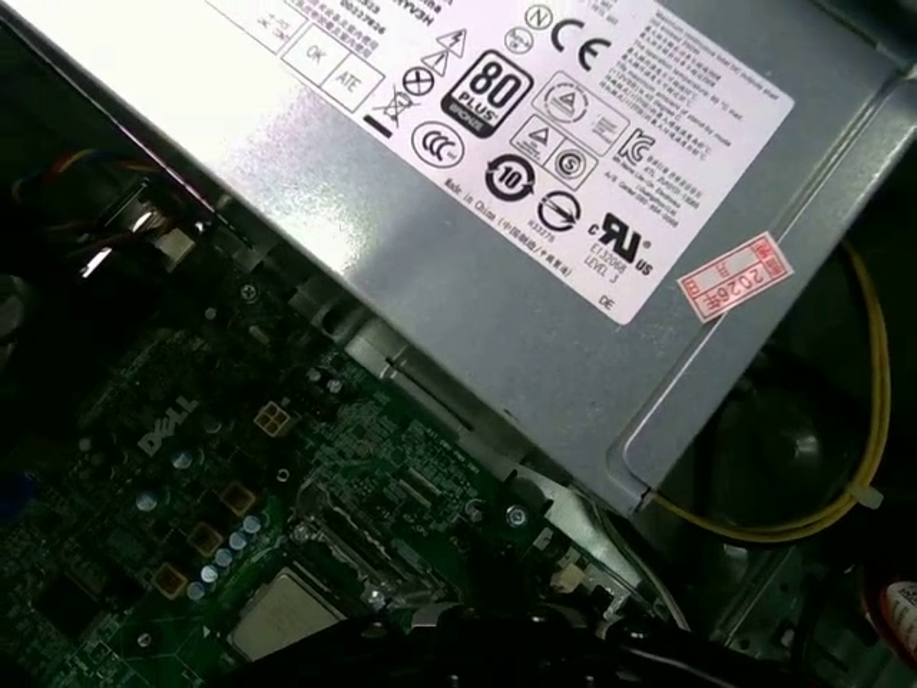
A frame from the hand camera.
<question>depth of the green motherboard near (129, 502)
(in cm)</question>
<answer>Approximately 21.0 cm</answer>
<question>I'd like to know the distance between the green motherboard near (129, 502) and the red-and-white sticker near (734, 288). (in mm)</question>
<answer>Approximately 218 mm</answer>
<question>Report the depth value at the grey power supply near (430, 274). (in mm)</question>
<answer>Approximately 77 mm</answer>
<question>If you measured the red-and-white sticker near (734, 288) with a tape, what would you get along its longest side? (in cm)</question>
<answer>Approximately 1.5 cm</answer>
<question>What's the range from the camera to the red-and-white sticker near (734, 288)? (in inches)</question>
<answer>Approximately 3.0 in</answer>
